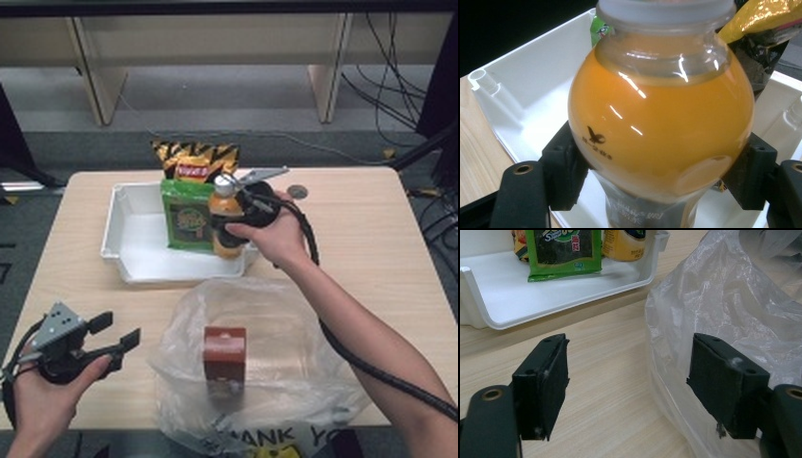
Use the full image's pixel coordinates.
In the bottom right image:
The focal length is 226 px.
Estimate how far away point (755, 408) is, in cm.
7.1
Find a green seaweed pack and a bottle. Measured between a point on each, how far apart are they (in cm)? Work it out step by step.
Green seaweed pack: at (564, 239), depth ~ 30.8 cm
Bottle: at (625, 233), depth ~ 28.4 cm
Gap across the image ~ 8.2 cm
Depth gap = 30.8 - 28.4 = 2.4 cm
Distance = sqrt(gap across the image**2 + depth gap**2) = sqrt(8.2**2 + 2.4**2) = 8.5 cm
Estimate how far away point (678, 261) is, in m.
0.447
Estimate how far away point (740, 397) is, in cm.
7.0
